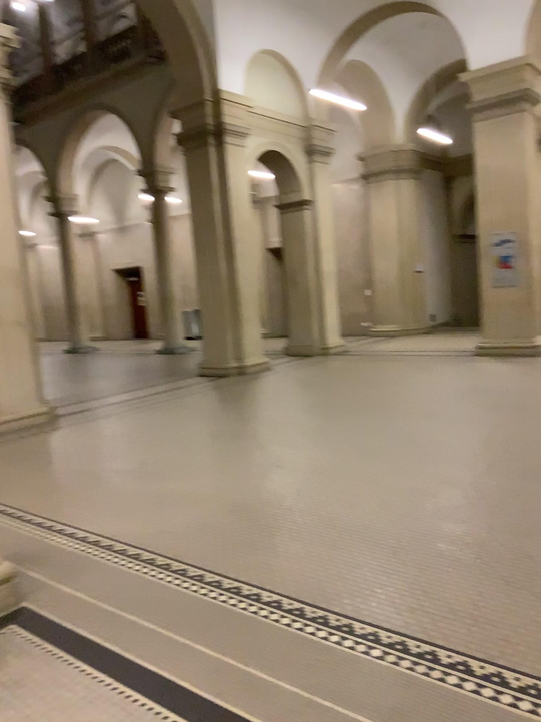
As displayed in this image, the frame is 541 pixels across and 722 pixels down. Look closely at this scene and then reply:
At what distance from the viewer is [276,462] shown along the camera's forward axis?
489cm

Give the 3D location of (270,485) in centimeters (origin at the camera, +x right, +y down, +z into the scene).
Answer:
(1, 97, 438)

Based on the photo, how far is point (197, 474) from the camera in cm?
474

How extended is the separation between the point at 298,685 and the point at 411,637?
1.68 feet

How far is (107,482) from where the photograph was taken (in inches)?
184

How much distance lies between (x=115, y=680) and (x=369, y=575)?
1.26 meters

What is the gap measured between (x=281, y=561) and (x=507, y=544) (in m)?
1.18

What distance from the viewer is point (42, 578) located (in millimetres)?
3184

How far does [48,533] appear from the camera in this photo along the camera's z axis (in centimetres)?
381

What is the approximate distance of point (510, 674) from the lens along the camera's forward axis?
2127mm

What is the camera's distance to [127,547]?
3.48 metres

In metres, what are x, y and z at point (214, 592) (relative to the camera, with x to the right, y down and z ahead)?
(-0.27, 1.15, 2.88)

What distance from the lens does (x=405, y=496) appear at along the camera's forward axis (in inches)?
155

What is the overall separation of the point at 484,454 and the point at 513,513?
45.3 inches

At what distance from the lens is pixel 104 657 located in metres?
2.42

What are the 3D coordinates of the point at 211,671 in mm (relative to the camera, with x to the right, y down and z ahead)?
(-220, 1207, 2275)
